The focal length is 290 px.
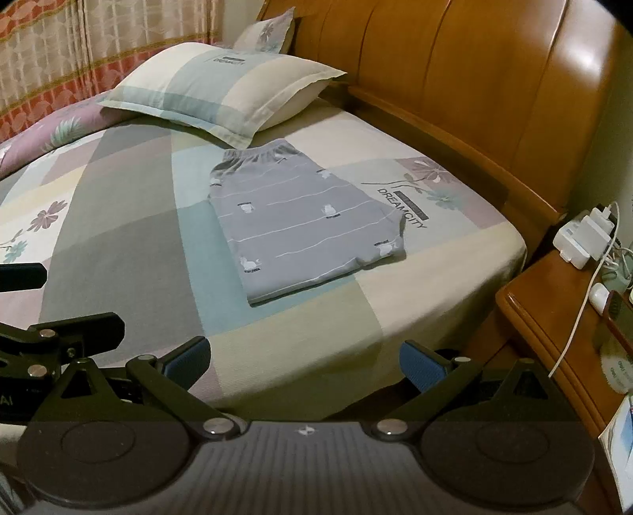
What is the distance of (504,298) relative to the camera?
0.298 m

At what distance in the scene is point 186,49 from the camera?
2.212 ft

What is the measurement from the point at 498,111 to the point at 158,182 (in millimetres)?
636

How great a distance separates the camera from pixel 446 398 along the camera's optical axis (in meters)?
0.067

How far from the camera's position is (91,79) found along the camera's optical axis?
1.506 metres

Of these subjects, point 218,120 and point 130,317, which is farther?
point 218,120

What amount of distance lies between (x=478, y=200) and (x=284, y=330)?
1.375 feet

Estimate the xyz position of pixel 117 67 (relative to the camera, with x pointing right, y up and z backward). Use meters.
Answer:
(-1.552, 1.666, -1.581)

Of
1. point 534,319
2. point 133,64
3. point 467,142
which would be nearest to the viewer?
point 534,319

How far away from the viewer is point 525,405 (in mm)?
54

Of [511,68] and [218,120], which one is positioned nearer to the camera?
[511,68]

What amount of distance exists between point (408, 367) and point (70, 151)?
42.52 inches

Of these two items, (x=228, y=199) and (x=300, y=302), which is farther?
(x=228, y=199)

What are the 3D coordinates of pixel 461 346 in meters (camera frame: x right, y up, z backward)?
(0.248, -0.120, -0.419)

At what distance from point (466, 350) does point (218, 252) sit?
39.4cm

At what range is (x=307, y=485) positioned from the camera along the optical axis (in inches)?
1.61

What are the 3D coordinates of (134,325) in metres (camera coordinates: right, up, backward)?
(-0.192, -0.059, -0.282)

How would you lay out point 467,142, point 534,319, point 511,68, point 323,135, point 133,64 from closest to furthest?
point 534,319 < point 511,68 < point 467,142 < point 323,135 < point 133,64

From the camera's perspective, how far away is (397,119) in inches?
24.31

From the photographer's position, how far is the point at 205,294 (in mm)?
318

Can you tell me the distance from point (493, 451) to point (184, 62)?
0.929 m

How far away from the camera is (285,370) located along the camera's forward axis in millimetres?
271

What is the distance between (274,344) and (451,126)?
1.734ft
